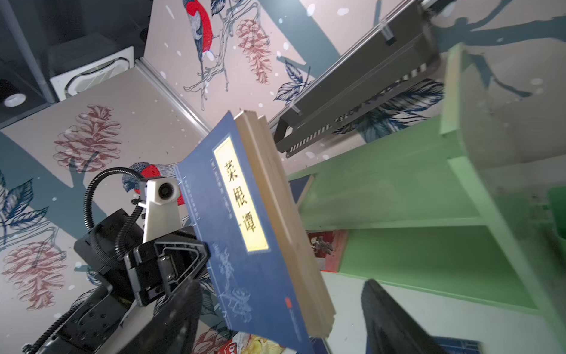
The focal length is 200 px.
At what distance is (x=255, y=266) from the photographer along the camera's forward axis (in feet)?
0.595

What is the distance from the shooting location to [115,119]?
728 mm

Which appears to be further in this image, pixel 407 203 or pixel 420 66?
pixel 420 66

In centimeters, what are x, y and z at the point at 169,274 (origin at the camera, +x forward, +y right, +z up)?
(25.0, -14.0, -11.2)

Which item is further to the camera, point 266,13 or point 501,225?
point 266,13

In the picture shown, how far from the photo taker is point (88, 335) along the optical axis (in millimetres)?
280

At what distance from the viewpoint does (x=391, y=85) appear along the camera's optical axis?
14.08 inches

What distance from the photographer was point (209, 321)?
0.751 m

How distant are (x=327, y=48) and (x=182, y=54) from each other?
53.0 cm

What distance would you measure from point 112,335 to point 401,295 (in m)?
0.532

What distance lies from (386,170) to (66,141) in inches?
36.09

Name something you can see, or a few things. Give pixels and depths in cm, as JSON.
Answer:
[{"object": "pink-and-red book", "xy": [326, 249], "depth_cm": 51.0}]

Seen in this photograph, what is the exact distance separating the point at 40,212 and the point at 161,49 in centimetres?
61.4

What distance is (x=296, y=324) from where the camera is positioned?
16.0 cm

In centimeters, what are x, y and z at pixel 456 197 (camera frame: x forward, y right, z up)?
(21.1, 18.0, -2.0)

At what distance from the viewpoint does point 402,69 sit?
1.063 ft

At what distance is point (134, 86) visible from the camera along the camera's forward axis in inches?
31.13

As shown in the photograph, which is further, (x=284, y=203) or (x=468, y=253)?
(x=468, y=253)
